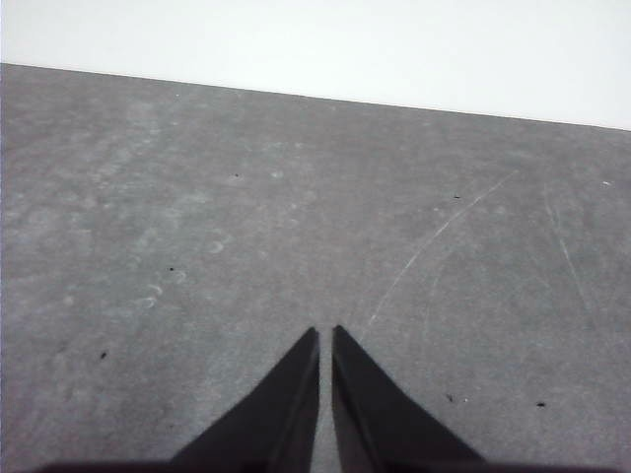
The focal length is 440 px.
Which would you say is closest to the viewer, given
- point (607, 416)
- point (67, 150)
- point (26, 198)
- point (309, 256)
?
point (607, 416)

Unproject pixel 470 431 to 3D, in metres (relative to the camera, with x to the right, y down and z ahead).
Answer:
(0.078, 0.104, 0.237)

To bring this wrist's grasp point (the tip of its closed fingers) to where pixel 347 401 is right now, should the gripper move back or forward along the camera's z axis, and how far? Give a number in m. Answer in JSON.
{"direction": "back", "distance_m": 0.031}

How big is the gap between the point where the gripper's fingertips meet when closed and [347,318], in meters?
0.177

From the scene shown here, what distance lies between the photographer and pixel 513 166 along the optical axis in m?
0.544

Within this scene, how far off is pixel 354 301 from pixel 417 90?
45.5 centimetres

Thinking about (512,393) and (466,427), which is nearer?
(466,427)

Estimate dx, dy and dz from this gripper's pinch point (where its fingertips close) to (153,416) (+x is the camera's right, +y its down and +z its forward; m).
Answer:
(-0.087, 0.062, 0.102)

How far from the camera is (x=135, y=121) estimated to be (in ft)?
1.766

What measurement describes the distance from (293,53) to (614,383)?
56.3 cm

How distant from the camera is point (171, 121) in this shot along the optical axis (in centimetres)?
55.0

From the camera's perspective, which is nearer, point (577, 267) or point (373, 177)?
point (577, 267)

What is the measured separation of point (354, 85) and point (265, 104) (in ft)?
0.451

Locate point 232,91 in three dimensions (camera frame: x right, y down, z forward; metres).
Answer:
(-0.138, -0.218, 0.674)

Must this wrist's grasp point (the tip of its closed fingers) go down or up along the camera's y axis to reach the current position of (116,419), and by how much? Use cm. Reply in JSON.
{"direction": "down", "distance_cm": 6.2}

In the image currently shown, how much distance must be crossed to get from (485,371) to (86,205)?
0.334 meters

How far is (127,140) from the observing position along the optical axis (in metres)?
0.493

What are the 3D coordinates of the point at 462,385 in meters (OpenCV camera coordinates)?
(0.082, 0.088, 0.261)

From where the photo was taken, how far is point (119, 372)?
0.801 ft

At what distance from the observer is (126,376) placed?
24.3 cm

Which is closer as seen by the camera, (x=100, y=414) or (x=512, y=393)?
(x=100, y=414)

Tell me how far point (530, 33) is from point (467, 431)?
0.568 meters

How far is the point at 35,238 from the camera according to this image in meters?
0.332

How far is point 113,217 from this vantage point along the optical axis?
367mm

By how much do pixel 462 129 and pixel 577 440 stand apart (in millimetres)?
482

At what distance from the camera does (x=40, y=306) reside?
0.906 ft

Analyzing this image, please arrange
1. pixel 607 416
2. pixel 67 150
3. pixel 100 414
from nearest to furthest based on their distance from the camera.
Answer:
pixel 100 414, pixel 607 416, pixel 67 150
